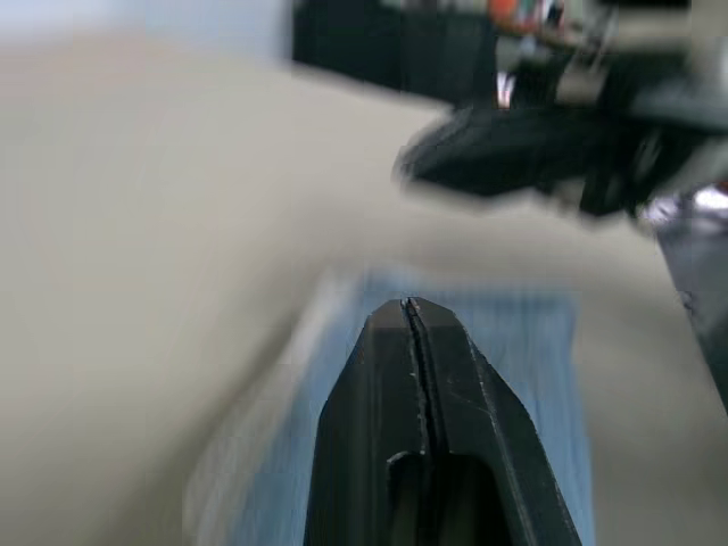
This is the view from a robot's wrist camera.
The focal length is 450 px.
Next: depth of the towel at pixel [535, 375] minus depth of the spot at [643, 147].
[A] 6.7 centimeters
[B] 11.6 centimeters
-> A
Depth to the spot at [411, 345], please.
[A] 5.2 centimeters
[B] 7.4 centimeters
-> B
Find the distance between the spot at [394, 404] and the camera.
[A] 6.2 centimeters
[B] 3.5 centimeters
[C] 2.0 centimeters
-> A
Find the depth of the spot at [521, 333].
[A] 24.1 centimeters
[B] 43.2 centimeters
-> A
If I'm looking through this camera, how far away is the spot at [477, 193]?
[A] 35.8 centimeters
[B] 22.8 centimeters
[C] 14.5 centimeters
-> C
